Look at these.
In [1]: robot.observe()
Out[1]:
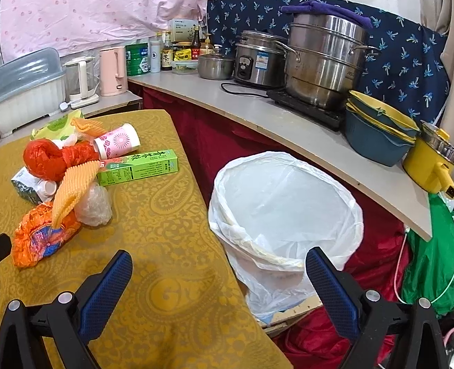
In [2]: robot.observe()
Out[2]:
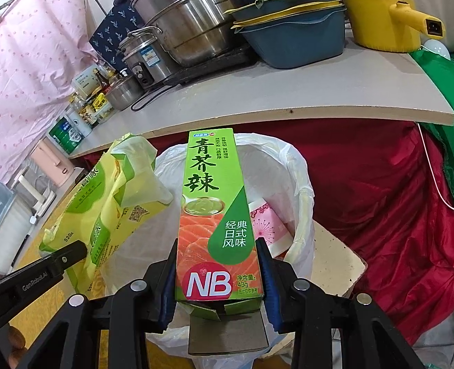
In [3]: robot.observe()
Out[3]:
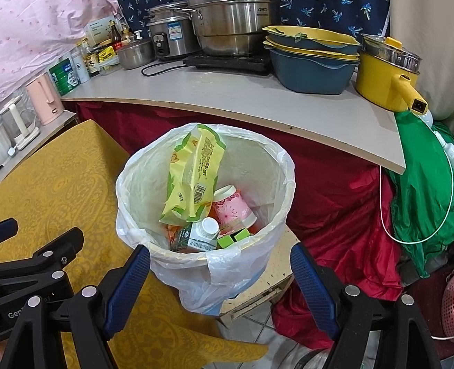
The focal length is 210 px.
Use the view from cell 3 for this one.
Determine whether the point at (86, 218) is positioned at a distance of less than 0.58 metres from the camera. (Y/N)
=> Y
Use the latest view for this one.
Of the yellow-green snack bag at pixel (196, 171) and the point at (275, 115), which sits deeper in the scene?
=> It would be the point at (275, 115).
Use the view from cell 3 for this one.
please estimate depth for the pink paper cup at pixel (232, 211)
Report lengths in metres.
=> The camera is 0.404 metres from the pink paper cup at pixel (232, 211).
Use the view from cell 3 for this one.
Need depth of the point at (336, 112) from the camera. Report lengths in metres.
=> It's roughly 0.373 metres from the lens.
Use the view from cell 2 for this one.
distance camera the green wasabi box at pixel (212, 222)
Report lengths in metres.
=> The green wasabi box at pixel (212, 222) sits about 0.109 metres away.
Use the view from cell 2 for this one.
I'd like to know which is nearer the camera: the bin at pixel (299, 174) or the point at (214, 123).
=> Should be the bin at pixel (299, 174).
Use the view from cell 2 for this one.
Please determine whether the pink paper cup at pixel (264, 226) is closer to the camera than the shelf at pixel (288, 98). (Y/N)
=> N
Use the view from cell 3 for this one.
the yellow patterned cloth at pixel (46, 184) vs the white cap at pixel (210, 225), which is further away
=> Looks like the yellow patterned cloth.
